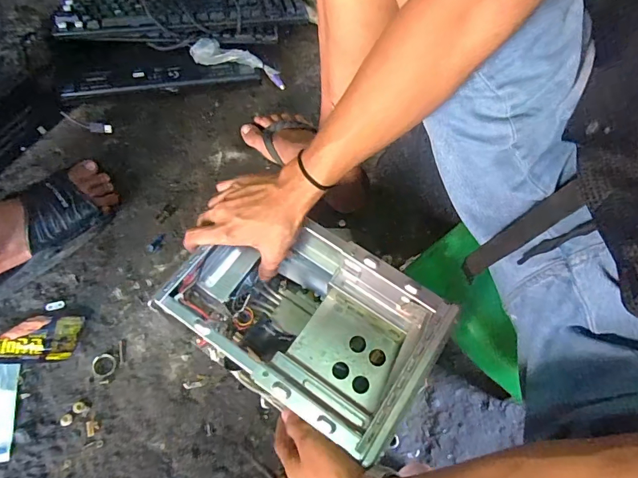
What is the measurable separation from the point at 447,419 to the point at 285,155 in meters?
0.460

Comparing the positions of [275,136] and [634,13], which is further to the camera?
[275,136]

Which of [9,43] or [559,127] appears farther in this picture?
[9,43]

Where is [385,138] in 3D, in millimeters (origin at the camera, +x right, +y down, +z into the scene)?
(61, -92, 387)

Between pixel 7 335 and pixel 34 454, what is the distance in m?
0.163

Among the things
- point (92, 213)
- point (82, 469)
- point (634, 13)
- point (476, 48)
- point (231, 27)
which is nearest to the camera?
point (634, 13)

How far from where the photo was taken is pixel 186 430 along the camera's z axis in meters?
0.583

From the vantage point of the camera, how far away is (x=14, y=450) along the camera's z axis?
1.877ft

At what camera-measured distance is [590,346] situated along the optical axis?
0.346 meters

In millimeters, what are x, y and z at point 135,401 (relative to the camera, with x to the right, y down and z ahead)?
(-251, 224, 596)

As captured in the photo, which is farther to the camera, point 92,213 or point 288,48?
point 288,48

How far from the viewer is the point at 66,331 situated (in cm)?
61.1

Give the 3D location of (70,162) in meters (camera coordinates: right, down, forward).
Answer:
(-0.397, -0.124, 0.693)

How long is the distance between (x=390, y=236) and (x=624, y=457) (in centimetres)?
46.8

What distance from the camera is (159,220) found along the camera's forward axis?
694mm

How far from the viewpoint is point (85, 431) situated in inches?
22.96

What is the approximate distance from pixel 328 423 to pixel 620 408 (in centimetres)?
24.7

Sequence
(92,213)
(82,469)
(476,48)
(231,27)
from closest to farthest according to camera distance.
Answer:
(476,48) < (82,469) < (92,213) < (231,27)

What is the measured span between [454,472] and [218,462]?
0.357m

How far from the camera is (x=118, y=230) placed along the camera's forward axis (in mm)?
683

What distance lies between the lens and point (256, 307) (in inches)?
23.72

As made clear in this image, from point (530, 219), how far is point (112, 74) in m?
0.726

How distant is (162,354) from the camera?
2.013ft
